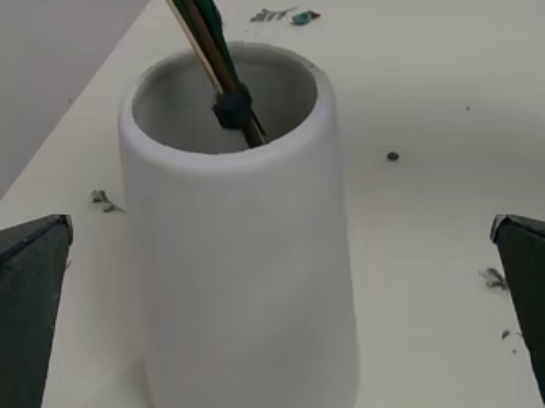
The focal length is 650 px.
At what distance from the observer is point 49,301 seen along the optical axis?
0.291 feet

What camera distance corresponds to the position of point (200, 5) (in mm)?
144

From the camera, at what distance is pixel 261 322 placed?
0.578ft

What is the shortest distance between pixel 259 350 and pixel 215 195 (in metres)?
0.055

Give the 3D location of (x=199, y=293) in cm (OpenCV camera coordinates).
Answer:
(-2.0, 2.4, 17.0)

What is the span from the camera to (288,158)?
15.0 cm

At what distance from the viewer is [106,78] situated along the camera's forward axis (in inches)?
16.42

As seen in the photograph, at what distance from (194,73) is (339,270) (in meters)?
0.071

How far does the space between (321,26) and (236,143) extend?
0.979ft

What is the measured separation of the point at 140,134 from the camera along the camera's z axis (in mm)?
154

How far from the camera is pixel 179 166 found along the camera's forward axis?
0.483 ft

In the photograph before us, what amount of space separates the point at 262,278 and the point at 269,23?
0.333 meters

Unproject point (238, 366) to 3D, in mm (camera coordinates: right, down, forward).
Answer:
(-10, 47, 186)

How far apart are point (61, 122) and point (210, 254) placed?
0.850 ft

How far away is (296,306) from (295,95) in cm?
5.8

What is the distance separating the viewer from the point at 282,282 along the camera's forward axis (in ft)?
0.560

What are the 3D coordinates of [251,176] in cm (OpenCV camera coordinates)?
(-0.5, -0.6, 14.8)

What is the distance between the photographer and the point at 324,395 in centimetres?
21.2
